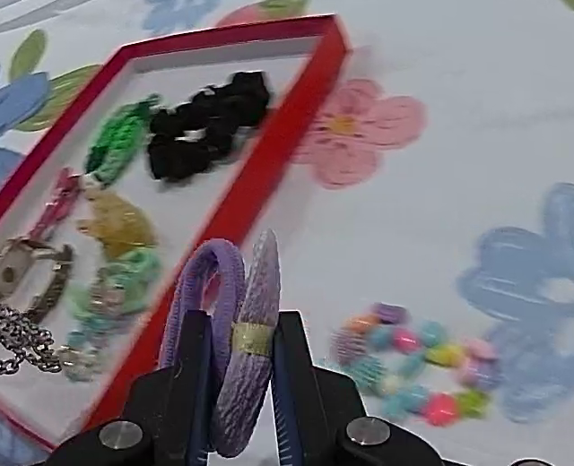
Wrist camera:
The spot at <13, 6> appears at a camera distance of 22 inches.
The spot at <56, 80> has a depth from the camera of 18 inches.
The spot at <524, 244> has a depth from the camera of 9 inches.
Of the spot at <169, 262> and the spot at <360, 340>, the more distant from the viewpoint is the spot at <169, 262>.
